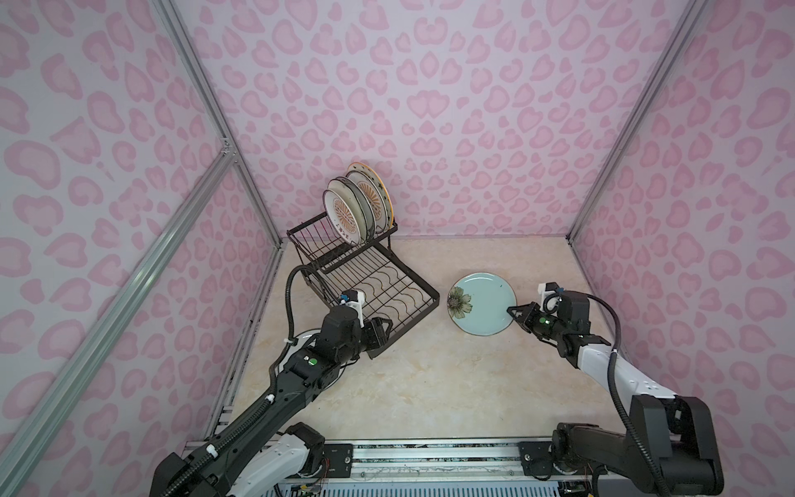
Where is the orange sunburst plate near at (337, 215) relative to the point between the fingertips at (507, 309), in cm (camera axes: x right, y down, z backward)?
-50.1, -28.0, -6.5
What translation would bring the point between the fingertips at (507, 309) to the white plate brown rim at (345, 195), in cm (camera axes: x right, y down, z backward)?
-46.0, -32.1, 1.6
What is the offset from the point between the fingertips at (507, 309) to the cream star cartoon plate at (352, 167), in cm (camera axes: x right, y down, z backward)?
-44.5, -41.1, -1.8
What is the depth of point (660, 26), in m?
0.741
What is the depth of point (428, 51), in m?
0.794
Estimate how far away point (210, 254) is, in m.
0.882
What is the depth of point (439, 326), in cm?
98.4
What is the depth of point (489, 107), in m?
0.895
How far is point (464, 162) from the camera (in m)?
1.025
